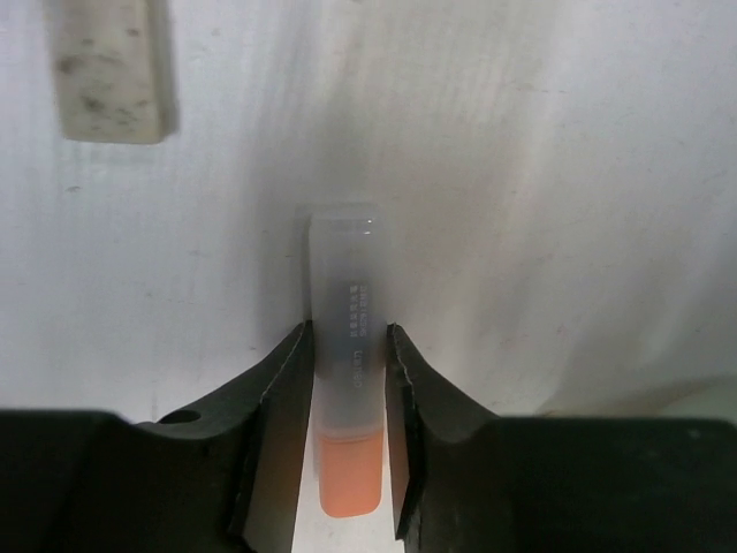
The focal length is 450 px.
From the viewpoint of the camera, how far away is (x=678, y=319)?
0.588 feet

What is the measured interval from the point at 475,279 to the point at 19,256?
133mm

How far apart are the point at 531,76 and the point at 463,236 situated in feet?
0.16

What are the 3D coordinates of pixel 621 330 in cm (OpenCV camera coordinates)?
(9.9, 1.8, 17.5)

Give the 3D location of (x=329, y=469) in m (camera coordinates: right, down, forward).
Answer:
(-0.014, 0.067, 0.162)

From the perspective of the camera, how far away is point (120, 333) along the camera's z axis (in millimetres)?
135

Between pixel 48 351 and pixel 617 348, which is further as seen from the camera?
pixel 617 348

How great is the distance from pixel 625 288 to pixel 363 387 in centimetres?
10.4

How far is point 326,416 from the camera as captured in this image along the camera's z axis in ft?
0.51

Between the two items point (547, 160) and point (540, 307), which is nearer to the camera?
point (547, 160)

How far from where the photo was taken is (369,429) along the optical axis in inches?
6.24

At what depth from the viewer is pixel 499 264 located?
15.0 cm

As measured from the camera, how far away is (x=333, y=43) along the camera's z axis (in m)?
0.11

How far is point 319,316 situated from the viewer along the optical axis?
143 millimetres

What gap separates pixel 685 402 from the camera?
196 mm

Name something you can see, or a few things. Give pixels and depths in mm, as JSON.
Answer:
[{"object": "orange highlighter", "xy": [348, 335], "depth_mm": 144}]

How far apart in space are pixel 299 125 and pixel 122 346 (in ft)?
0.28

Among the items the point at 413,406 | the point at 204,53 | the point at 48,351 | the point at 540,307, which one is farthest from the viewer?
the point at 540,307
